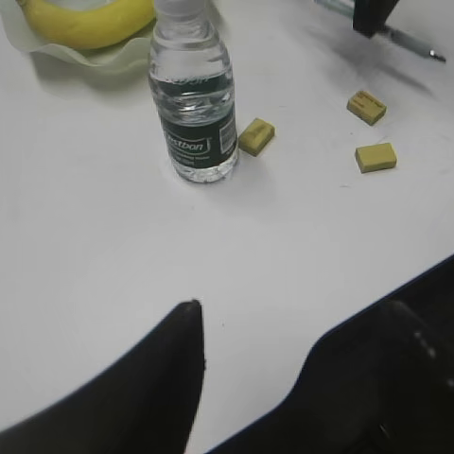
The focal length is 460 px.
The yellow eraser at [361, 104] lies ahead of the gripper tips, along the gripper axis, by 34.5cm.
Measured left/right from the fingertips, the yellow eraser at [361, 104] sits 7.2cm right.
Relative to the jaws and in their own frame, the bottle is 6.1cm left, 5.7cm up and 20.9cm forward.
